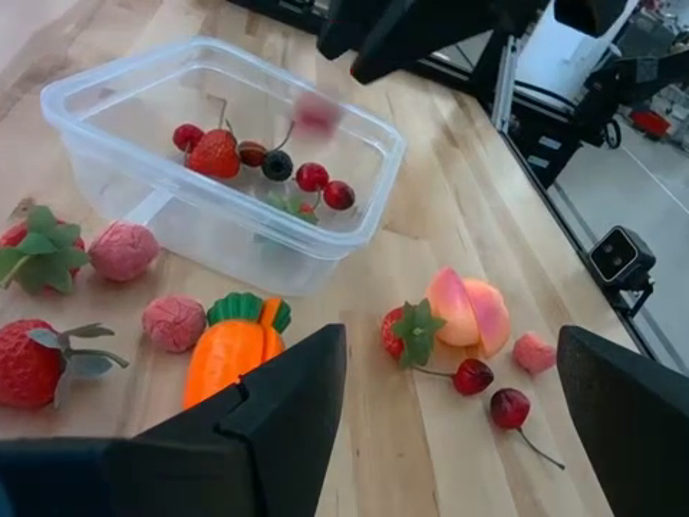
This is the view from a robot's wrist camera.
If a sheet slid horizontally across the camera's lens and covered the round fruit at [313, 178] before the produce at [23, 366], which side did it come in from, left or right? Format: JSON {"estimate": "right"}
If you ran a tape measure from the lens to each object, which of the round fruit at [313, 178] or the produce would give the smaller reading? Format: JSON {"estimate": "the produce"}
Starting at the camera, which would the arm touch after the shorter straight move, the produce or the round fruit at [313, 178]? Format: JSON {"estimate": "the produce"}
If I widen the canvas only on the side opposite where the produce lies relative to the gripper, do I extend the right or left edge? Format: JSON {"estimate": "right"}
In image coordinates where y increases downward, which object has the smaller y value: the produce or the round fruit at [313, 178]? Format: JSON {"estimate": "the round fruit"}
